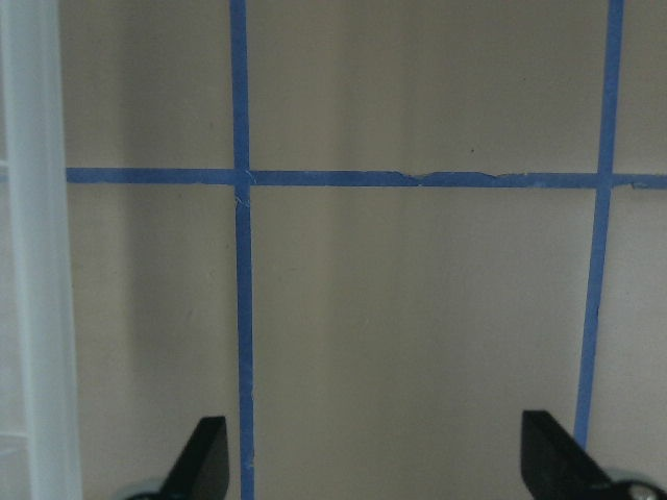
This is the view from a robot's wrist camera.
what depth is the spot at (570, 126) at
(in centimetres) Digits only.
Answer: 31.3
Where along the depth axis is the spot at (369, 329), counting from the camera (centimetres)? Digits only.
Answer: 33.3
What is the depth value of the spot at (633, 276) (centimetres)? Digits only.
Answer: 33.0
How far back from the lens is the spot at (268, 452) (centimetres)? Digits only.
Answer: 34.6
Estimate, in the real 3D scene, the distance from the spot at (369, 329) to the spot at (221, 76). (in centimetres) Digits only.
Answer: 19.2
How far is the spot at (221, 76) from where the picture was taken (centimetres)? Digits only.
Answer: 30.5
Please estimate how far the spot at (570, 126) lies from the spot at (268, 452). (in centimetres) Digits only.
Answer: 30.3
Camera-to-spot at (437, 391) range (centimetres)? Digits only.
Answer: 34.1
